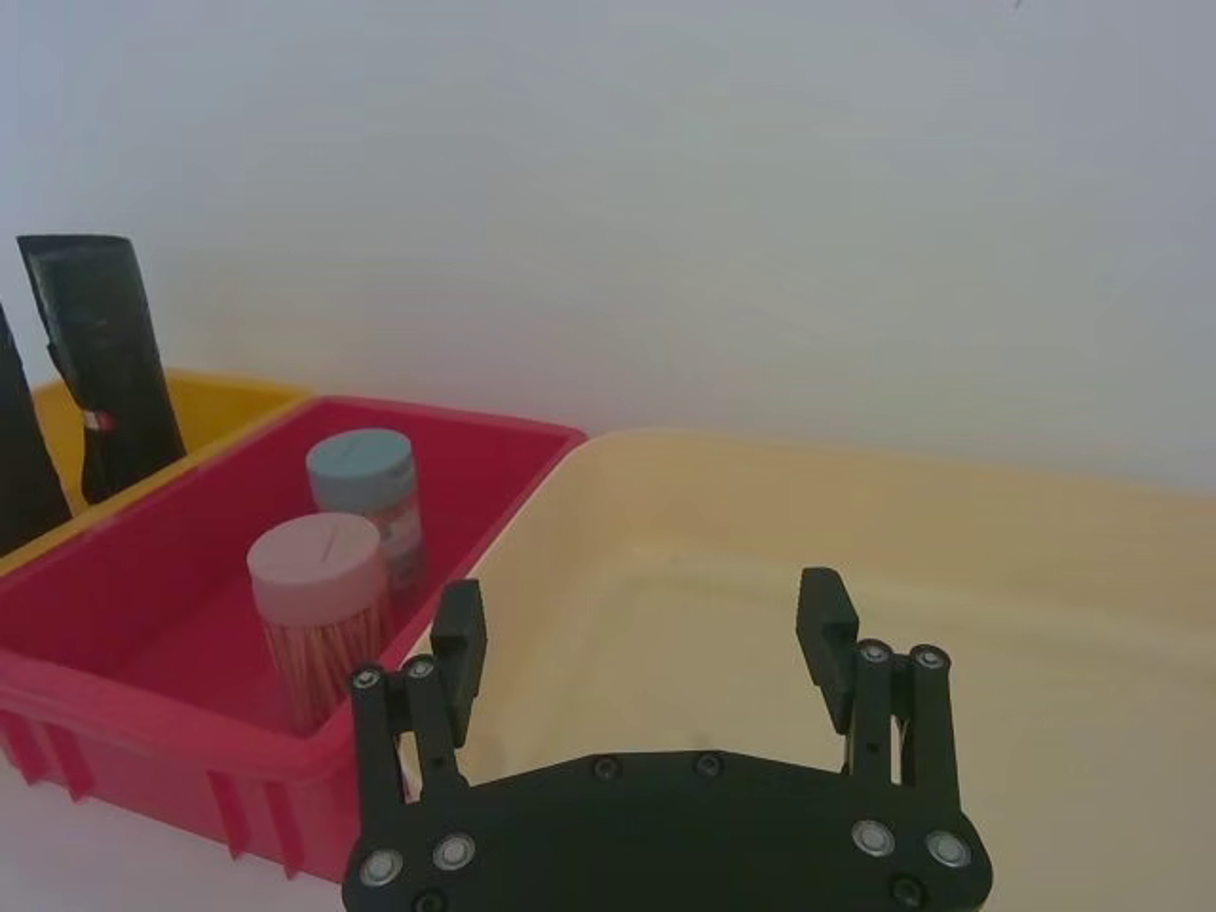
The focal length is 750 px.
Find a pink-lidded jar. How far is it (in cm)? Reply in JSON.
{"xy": [318, 570], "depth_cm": 27.5}
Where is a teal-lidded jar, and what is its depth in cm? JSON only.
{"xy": [361, 470], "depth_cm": 34.4}
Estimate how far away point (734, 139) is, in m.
0.351
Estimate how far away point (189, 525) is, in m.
0.363
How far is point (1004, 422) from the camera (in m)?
0.378
